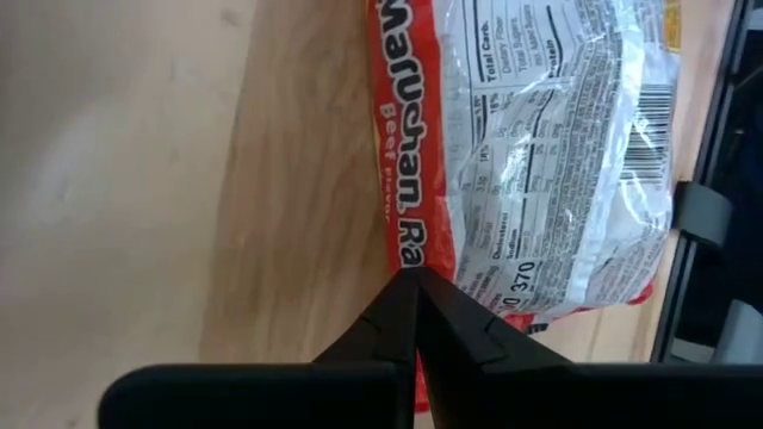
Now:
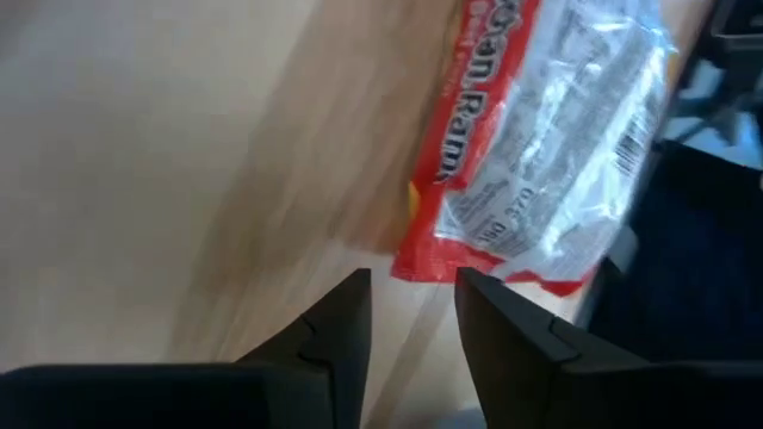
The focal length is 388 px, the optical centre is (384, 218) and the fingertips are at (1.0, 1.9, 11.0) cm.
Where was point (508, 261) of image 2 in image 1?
[542, 313]
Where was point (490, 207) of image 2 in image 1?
[493, 289]
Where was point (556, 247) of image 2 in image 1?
[589, 291]
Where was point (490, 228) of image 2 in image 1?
[503, 303]
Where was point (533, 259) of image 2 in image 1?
[567, 307]
